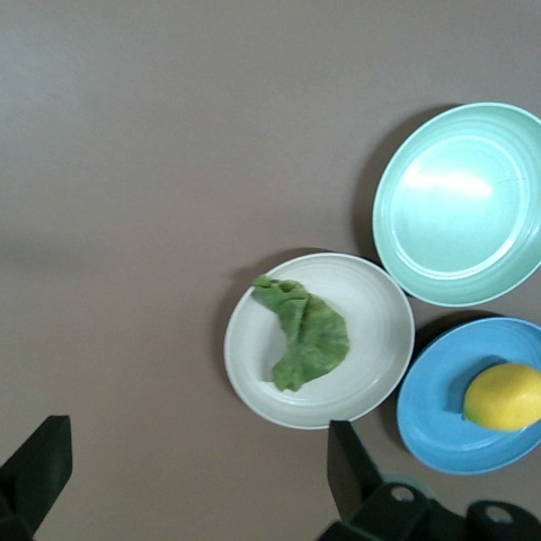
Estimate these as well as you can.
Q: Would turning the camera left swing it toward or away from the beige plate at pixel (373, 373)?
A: away from
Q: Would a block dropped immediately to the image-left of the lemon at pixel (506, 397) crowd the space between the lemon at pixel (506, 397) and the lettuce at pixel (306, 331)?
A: yes
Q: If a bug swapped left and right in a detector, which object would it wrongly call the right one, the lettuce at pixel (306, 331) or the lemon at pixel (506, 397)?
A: the lettuce
